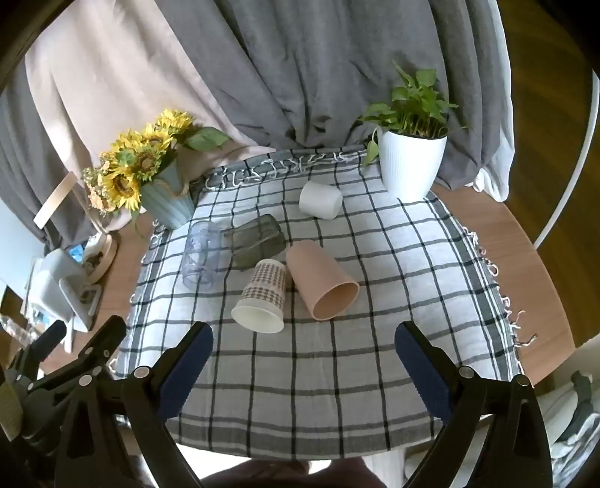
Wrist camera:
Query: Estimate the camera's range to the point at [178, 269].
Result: Somewhere near 43 cm.
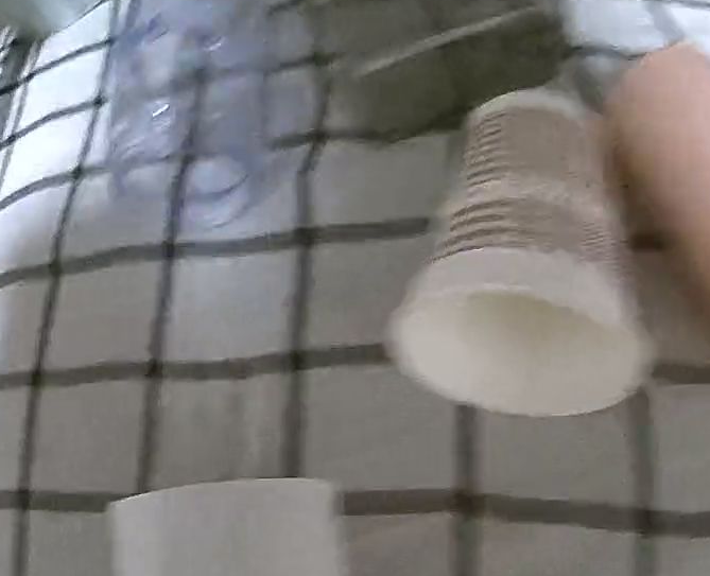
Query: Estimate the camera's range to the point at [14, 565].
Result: Somewhere near 22 cm.
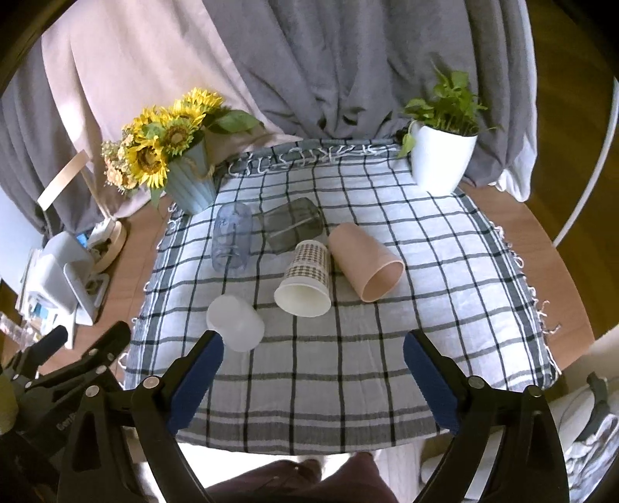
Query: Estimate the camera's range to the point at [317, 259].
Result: Somewhere near 32 cm.
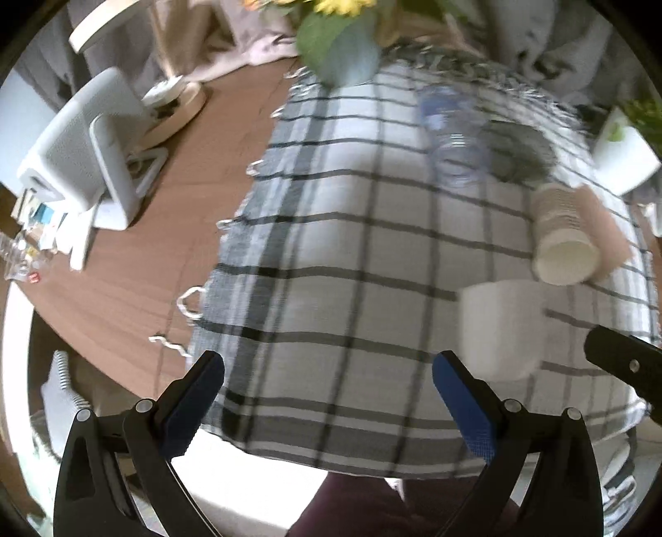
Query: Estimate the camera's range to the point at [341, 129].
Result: Somewhere near 26 cm.
